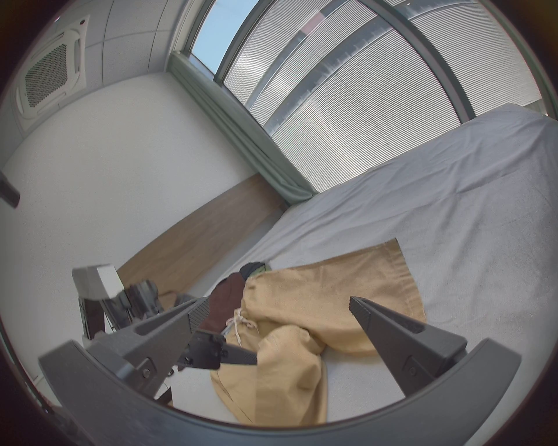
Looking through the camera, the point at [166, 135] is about 104 cm away.
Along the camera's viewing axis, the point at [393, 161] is 70 cm out.
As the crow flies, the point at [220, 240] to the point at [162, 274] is 46 cm.
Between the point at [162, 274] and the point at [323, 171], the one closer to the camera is the point at [162, 274].
